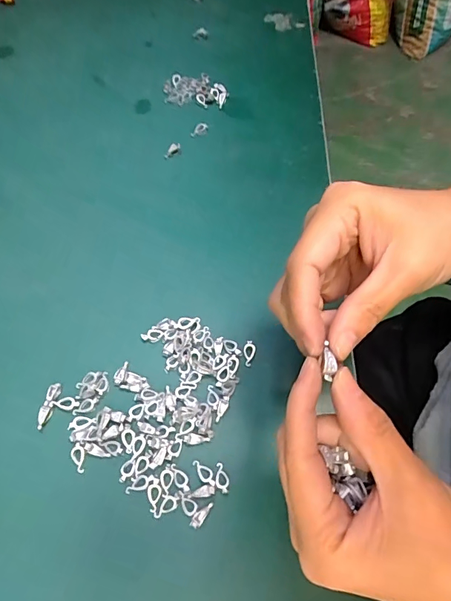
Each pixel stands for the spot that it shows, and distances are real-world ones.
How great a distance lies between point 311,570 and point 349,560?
0.051ft

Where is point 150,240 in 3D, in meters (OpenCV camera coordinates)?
(-0.063, -0.050, 0.359)

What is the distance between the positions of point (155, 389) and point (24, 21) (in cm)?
47.1

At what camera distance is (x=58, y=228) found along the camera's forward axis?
36.2 centimetres

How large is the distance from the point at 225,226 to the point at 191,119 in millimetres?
130

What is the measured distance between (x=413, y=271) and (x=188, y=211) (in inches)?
8.88

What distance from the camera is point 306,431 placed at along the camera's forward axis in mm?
174

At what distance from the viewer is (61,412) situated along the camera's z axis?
28.4 centimetres

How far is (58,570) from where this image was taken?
0.248 m

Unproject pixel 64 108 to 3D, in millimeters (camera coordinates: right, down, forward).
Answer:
(-162, -193, 429)

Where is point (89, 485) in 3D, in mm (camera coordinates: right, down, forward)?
(-86, 116, 268)

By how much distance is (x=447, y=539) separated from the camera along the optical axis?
158 millimetres

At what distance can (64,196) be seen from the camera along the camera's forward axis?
1.232 ft

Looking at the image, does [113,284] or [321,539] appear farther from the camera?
[113,284]

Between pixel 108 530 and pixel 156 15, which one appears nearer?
pixel 108 530

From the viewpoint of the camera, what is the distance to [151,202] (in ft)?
1.232

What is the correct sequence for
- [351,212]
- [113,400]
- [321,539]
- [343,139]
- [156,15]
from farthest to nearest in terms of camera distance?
[343,139]
[156,15]
[113,400]
[351,212]
[321,539]

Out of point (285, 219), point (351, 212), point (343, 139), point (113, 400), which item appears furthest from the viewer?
point (343, 139)

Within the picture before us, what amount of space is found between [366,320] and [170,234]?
21.4cm

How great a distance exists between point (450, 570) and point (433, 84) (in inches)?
75.67

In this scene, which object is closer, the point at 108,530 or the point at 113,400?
the point at 108,530

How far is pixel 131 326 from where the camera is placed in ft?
1.039

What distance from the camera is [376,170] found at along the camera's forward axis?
1412 millimetres
